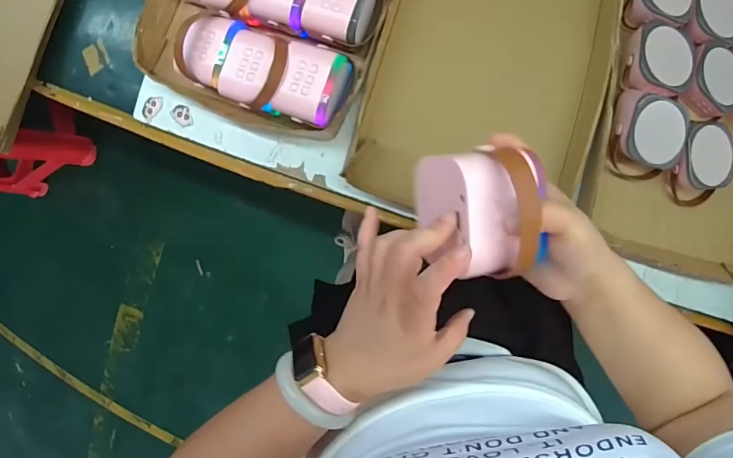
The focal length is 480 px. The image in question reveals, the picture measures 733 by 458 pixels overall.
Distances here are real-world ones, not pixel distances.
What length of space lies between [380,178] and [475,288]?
186 millimetres

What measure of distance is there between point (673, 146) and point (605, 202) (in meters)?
0.127

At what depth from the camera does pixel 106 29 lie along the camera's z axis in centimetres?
63.5

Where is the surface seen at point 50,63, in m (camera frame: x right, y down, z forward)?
(-0.541, -0.267, 0.653)

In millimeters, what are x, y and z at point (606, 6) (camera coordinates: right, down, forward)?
(338, -286, 544)

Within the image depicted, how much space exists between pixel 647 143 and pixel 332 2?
42.3cm

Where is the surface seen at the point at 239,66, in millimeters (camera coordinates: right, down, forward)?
(-147, -188, 523)

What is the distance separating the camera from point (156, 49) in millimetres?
595

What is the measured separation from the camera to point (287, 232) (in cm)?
139.6

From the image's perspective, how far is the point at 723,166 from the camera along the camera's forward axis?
0.507 metres

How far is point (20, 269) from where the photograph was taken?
1.444m

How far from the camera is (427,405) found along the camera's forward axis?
0.353 m

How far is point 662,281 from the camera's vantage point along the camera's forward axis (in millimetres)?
601

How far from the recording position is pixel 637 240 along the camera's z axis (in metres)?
0.566

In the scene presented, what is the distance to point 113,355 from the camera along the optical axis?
4.651 feet

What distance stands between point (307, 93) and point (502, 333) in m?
0.332
